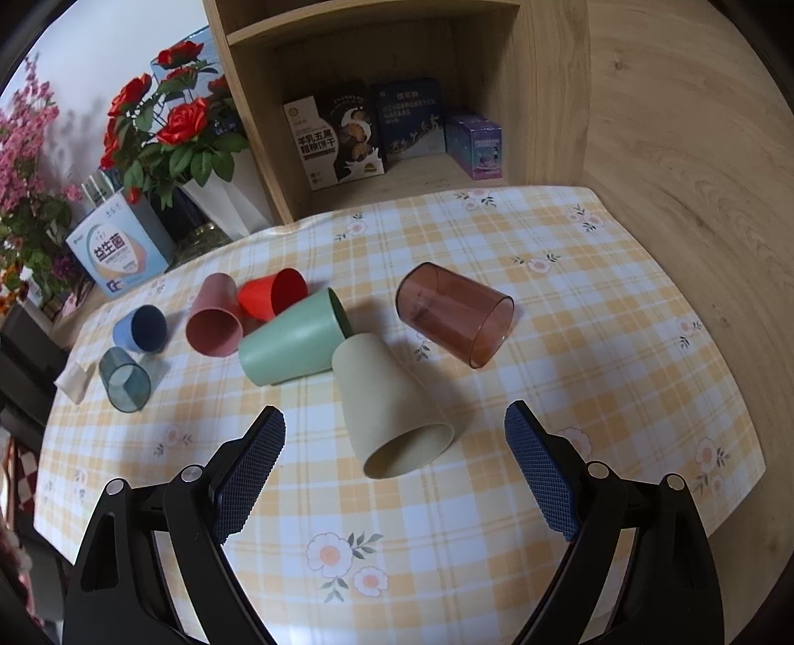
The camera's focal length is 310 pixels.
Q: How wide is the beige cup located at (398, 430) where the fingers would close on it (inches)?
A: roughly 2.4 inches
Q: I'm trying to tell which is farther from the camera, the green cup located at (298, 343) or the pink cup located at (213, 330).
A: the pink cup
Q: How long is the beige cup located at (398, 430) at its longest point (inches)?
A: roughly 4.8 inches
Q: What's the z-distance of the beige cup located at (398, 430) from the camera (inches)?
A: roughly 7.1 inches
